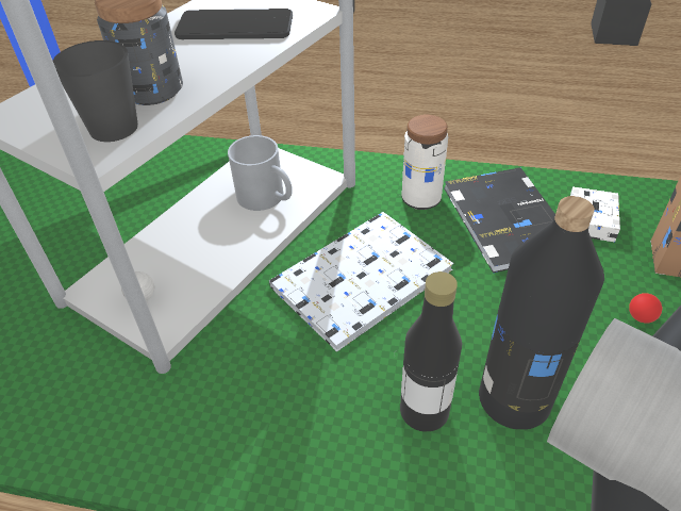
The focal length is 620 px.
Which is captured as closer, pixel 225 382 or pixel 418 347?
pixel 418 347

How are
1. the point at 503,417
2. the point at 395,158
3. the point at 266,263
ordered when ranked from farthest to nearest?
the point at 395,158 → the point at 266,263 → the point at 503,417

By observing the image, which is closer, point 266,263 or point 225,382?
point 225,382

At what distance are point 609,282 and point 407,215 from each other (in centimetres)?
31.7

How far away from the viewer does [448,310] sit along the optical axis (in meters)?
0.604

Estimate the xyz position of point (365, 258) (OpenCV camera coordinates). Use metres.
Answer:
(0.037, 0.004, 0.920)

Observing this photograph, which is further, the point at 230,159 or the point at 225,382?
the point at 230,159

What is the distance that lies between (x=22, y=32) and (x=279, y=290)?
1.598 ft

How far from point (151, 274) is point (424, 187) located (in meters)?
0.432

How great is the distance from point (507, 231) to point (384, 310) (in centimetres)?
24.6

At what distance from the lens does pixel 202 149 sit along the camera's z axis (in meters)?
1.147

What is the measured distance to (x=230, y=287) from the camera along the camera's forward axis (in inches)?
34.80

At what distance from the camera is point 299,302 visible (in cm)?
86.4

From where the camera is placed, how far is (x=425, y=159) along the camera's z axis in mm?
934

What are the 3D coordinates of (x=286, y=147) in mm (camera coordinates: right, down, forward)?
(-99, -199, 1144)

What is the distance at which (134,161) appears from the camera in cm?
63.1

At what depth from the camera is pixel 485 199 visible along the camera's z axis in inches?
39.54

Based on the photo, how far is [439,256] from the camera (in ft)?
3.016

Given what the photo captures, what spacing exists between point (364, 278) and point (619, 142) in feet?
6.389

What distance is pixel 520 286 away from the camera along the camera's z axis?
588mm

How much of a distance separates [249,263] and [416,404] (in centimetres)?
34.5

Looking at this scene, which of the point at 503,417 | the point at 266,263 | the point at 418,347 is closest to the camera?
the point at 418,347

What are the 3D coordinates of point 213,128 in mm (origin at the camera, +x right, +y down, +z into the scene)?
(-531, -531, 2596)
